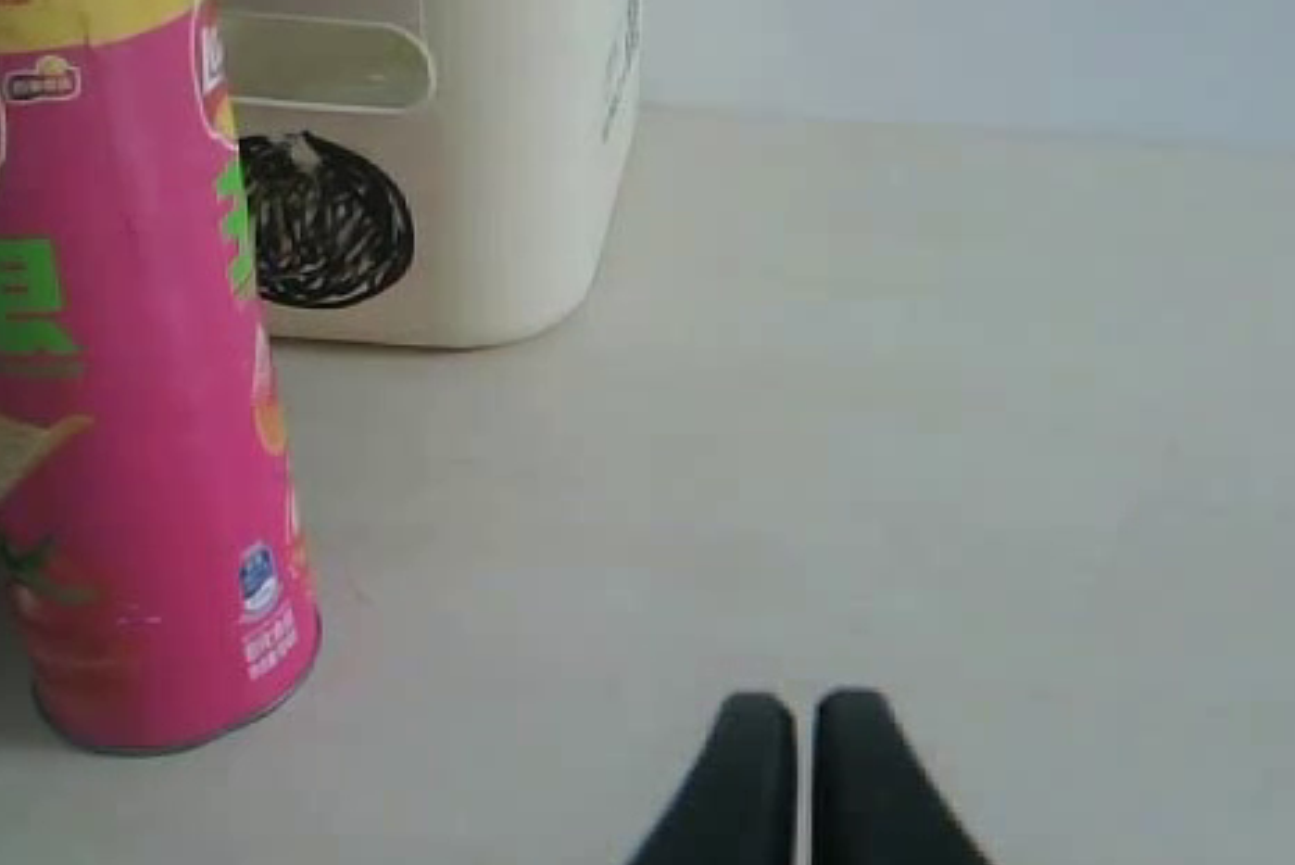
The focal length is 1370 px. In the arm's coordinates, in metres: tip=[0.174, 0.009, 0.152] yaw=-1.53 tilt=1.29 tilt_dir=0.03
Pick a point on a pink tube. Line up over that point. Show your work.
Pink tube: pixel (106, 368)
Spot straight below the gripper: below the picture
Error right in the picture ~ -0.134 m
Error up in the picture ~ 0.143 m
Picture right, in the arm's axes = (cos(yaw), sin(yaw)) = (cos(-1.53), sin(-1.53)) = (0.041, -0.999)
Picture up, in the arm's axes = (-sin(yaw), cos(yaw)) = (0.999, 0.041)
Move = error right * picture right + error up * picture up = -0.134 * (0.041, -0.999) + 0.143 * (0.999, 0.041) = (0.137, 0.140) m
Goal = tip + move = (0.174, 0.009) + (0.137, 0.140) = (0.311, 0.149) m
Length of the move = sqrt(0.137**2 + 0.140**2) = 0.196 m
Lined up already (within 0.02 m)? 0.196 >= 0.02, so no
